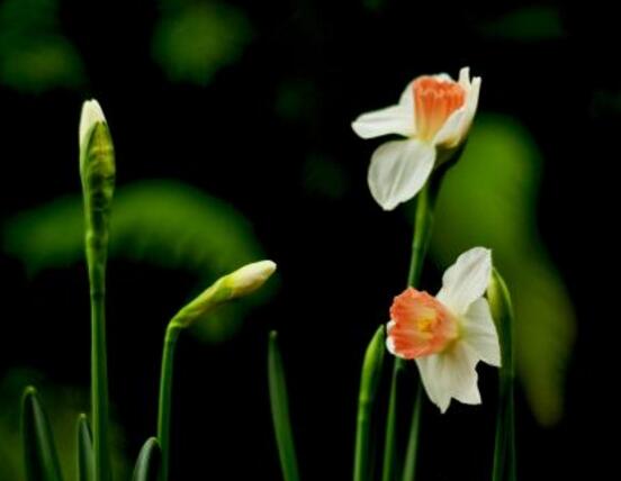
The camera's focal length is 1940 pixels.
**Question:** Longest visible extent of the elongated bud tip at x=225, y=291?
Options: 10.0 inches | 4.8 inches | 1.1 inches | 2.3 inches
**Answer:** 2.3 inches

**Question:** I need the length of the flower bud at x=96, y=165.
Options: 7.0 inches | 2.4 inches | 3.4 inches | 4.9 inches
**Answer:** 2.4 inches

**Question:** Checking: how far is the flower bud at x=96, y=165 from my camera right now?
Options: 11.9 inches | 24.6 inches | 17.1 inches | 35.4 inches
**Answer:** 35.4 inches

